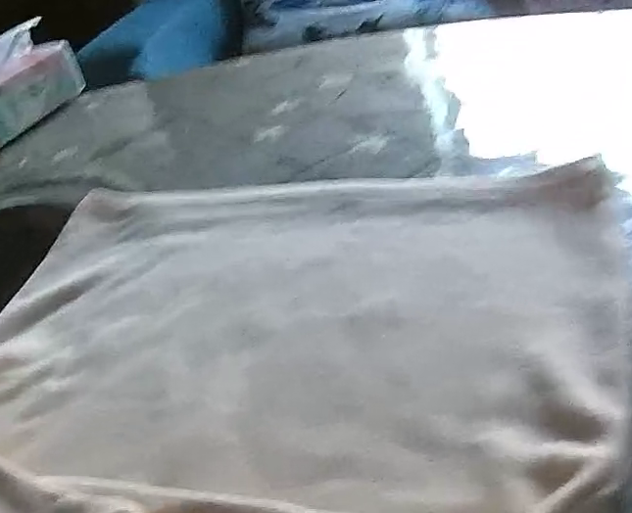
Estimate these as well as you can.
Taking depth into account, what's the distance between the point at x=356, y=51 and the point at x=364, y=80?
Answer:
72 mm
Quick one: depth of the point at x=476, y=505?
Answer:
184 mm
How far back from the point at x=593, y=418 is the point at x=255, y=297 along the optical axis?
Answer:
95 mm
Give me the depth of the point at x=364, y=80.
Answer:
506 mm
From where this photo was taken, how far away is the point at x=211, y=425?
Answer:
237 mm
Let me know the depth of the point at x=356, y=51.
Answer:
566 mm
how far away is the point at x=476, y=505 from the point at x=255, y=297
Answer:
140 mm
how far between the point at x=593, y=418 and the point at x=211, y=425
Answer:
124 mm
